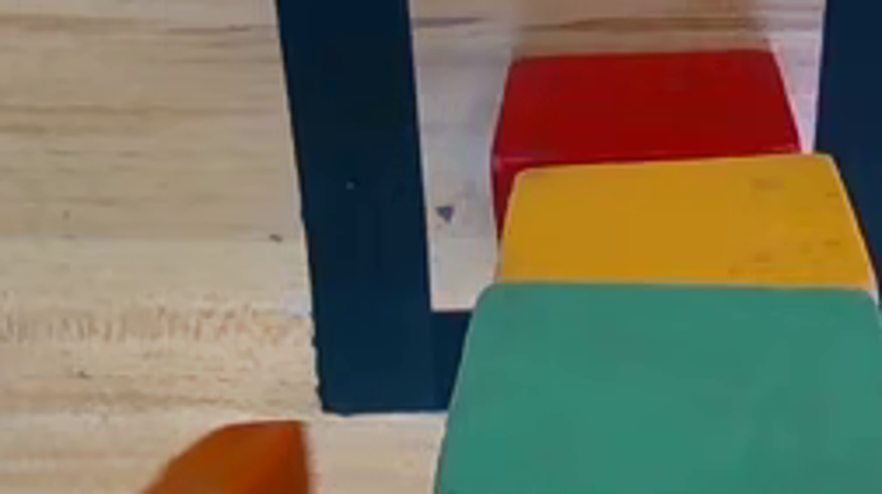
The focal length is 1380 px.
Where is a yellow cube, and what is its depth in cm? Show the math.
Pixel: (768, 218)
Edges: (509, 215), (856, 222)
Span in pixels = sqrt((856 - 509)**2 + (222 - 215)**2) = 347 px
Actual span ~ 3.9 cm
Depth = focal length * actual span / span in pixels = 1380 * 3.9 / 347 = 15.5 cm
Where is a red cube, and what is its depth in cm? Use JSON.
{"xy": [582, 110], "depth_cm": 19.3}
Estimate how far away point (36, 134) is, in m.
0.216
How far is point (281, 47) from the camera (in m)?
0.209
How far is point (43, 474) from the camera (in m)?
0.250
